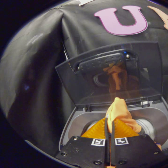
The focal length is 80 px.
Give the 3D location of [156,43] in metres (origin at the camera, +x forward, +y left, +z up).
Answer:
(0.104, -0.172, 0.131)

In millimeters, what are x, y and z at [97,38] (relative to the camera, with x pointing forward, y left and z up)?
(378, -54, 312)

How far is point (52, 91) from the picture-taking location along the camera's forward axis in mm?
376

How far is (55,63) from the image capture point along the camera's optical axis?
15.20 inches

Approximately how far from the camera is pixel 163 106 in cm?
13.2

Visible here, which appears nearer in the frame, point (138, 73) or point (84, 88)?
point (138, 73)

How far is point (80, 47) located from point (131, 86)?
1.241 feet

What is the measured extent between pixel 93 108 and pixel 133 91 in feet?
0.580

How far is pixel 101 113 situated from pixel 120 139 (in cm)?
21.9

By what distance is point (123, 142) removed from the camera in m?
0.045

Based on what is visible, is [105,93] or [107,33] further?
[107,33]

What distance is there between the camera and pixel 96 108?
11.40 inches

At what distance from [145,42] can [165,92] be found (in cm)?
45.3

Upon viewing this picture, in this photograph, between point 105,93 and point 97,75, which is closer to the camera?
point 97,75

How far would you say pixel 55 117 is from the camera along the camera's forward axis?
354 millimetres

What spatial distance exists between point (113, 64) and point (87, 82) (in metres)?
0.108

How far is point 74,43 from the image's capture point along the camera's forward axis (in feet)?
1.238

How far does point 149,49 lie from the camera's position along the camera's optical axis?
123 mm

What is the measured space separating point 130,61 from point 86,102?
0.235 meters

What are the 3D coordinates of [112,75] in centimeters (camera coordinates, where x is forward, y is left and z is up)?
(20.8, -8.2, 2.7)

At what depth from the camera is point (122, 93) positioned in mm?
224
